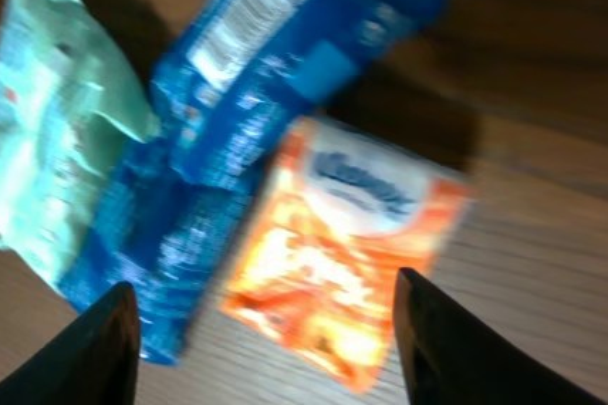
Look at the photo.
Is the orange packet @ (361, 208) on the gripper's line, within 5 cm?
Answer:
yes
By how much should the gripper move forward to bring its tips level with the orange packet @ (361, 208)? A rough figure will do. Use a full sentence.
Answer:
The along-axis distance from the fingertips to the orange packet @ (361, 208) works out to 4 cm.
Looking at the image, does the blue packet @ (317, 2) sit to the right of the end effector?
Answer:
yes
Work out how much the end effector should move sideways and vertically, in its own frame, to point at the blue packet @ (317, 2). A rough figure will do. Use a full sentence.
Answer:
In the tool frame, pointing the fingers straight at the blue packet @ (317, 2) calls for a shift of 2 cm to the right and 5 cm up.
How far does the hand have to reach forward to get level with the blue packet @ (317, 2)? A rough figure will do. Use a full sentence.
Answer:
Only counting the approach direction, the blue packet @ (317, 2) is forward of the fingertip plane by 6 cm.
